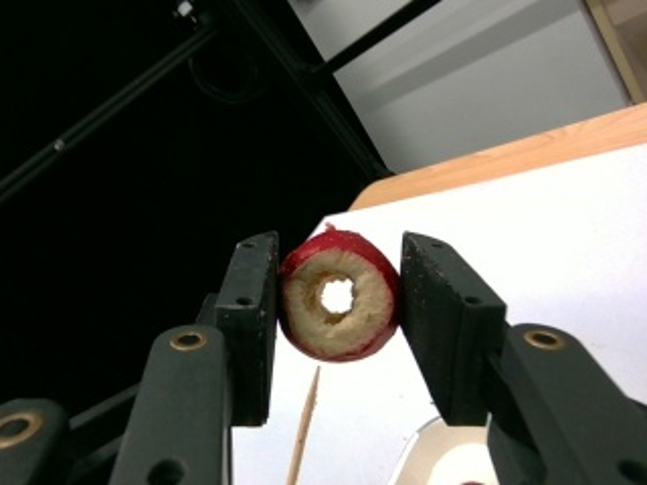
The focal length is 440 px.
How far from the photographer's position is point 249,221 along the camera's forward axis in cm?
144.3

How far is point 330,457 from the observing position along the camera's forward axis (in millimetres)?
294

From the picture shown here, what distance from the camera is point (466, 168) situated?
51.3cm

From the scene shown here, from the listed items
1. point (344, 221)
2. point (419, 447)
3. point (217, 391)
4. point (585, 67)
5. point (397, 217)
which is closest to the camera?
point (217, 391)

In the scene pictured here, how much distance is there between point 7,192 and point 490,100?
1.458m

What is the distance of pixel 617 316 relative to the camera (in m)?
0.240

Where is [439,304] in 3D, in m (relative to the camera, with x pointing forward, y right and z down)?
(0.079, 0.021, 0.011)

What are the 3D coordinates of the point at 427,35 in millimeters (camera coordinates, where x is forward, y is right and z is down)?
(1480, 347, -693)

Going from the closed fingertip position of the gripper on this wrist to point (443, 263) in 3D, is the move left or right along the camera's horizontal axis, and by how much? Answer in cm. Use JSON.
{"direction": "right", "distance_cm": 1.9}

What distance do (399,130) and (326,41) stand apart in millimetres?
438

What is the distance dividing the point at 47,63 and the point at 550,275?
50.82 inches

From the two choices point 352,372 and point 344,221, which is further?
point 344,221

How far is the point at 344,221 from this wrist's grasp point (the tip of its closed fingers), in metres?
0.473

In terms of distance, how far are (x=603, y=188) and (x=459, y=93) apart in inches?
53.10

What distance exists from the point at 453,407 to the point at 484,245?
0.990 feet

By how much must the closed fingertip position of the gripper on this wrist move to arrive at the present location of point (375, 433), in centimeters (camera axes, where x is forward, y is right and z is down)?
(17.2, 3.0, 11.7)

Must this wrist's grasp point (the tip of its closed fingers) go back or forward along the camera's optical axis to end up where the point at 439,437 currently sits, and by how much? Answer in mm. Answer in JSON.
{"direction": "forward", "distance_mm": 126}

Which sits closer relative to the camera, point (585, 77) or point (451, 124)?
point (585, 77)

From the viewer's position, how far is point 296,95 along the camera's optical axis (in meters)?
1.465

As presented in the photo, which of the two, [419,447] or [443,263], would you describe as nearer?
[443,263]

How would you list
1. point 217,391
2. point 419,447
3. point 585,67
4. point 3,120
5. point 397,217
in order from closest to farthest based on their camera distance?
1. point 217,391
2. point 419,447
3. point 397,217
4. point 3,120
5. point 585,67

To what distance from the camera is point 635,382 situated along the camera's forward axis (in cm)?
21.0

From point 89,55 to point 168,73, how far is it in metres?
0.216

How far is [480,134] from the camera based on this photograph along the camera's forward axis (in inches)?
62.96

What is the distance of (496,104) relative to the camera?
1503mm

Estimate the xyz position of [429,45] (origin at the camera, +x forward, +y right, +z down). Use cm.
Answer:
(149.6, 35.8, -66.6)

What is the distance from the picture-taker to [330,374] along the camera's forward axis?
1.187 ft
